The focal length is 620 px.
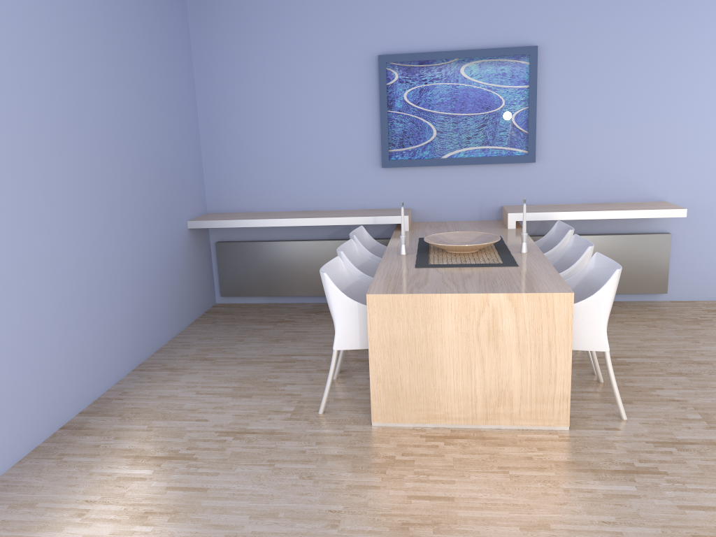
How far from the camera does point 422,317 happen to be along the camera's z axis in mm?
3091

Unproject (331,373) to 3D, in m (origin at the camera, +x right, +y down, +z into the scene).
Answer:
(-0.15, 0.57, 3.38)

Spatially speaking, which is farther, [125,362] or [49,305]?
[125,362]

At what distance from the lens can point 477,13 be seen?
16.1ft

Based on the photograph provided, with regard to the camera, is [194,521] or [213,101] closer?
[194,521]

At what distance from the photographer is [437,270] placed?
3.55 meters

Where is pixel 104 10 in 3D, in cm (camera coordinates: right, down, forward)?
(-159, -162, 390)

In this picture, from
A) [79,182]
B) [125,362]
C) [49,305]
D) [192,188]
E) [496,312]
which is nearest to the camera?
[496,312]

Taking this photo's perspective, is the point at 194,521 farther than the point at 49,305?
No

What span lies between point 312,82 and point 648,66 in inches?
105

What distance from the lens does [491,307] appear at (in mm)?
3033

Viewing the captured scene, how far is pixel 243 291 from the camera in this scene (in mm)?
5605

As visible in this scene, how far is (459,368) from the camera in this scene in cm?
313

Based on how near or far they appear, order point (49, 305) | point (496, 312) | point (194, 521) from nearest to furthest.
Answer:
1. point (194, 521)
2. point (496, 312)
3. point (49, 305)

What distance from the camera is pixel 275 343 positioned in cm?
459

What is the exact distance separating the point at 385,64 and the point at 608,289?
279 centimetres

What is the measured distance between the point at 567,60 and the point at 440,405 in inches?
124

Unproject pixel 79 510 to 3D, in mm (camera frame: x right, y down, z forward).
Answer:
(-1184, 1027, 2635)

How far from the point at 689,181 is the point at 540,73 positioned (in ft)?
4.87

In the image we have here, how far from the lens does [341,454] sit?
2.99 meters

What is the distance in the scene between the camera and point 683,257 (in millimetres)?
5118

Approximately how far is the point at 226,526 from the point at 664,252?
413 cm

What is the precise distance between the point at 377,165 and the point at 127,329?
7.93 feet
